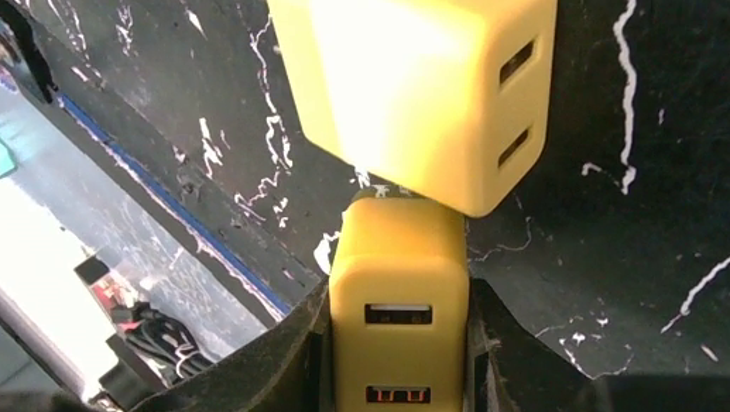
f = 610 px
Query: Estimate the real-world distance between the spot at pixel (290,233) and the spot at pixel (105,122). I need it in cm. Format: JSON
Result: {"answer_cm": 15.7}
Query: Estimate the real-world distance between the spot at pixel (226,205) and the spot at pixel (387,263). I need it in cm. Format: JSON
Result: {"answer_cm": 19.1}
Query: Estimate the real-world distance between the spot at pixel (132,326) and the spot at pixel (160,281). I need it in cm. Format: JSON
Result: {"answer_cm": 17.7}
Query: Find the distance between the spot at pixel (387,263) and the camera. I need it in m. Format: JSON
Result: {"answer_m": 0.113}
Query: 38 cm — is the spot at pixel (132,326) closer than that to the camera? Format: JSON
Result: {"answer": false}
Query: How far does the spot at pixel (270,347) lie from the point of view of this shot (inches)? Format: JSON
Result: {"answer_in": 3.9}
